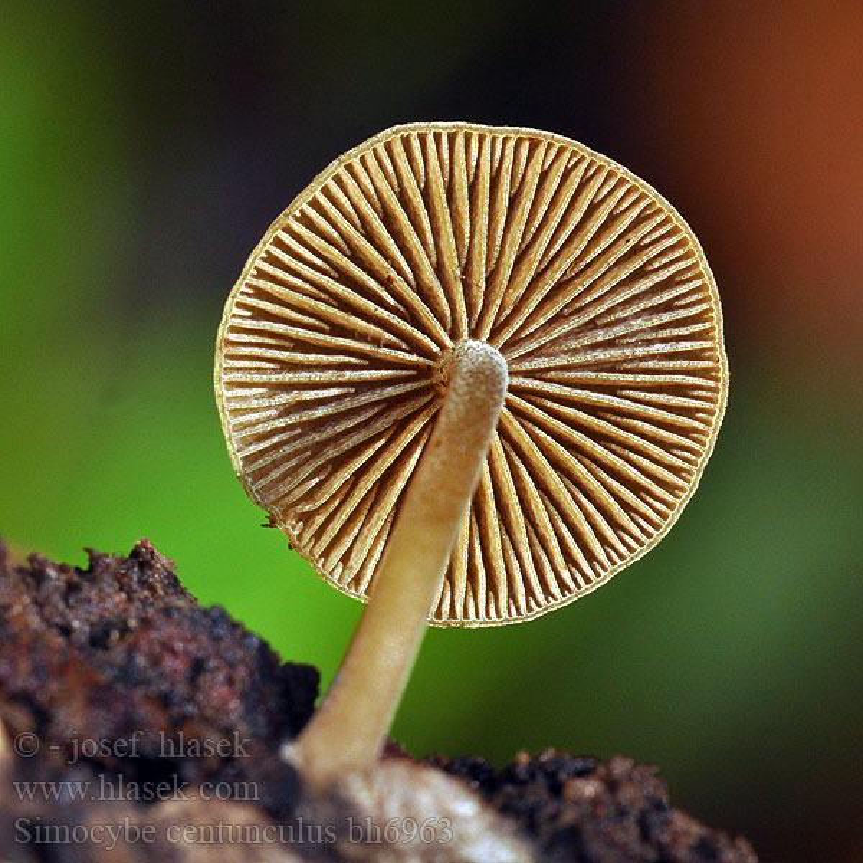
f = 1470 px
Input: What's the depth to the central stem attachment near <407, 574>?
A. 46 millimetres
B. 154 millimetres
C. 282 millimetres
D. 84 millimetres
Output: A
